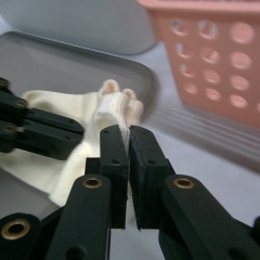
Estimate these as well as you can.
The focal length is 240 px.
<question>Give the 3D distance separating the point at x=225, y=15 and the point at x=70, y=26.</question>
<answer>18.7 cm</answer>
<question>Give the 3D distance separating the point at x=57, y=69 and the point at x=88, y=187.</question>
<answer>21.8 cm</answer>
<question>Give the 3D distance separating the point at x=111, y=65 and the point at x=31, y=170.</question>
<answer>12.3 cm</answer>
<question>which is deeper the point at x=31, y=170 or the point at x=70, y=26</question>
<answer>the point at x=70, y=26</answer>
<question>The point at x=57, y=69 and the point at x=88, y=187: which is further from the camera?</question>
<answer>the point at x=57, y=69</answer>
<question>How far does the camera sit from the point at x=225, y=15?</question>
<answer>10.1 cm</answer>
